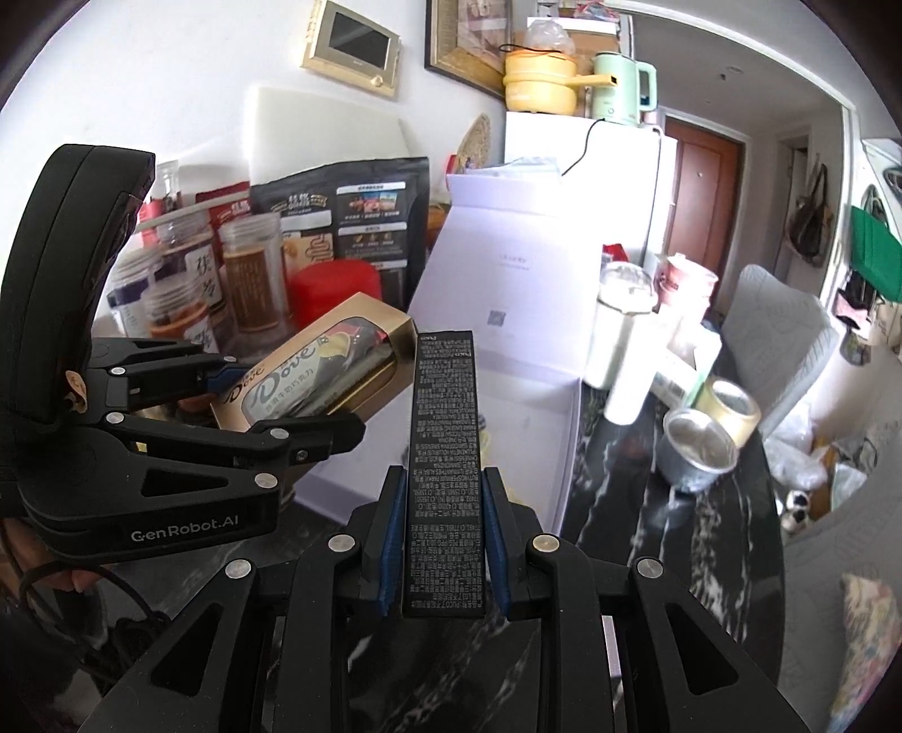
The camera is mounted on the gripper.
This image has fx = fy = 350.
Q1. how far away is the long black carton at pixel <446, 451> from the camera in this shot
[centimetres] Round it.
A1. 12 centimetres

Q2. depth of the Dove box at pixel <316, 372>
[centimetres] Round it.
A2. 14 centimetres

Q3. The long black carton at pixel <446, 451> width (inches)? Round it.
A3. 1 inch

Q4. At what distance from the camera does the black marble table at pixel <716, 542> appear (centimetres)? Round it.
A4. 24 centimetres

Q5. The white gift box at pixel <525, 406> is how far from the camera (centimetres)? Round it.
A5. 40 centimetres

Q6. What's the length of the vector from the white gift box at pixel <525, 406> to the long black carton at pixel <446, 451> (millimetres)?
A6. 299 millimetres

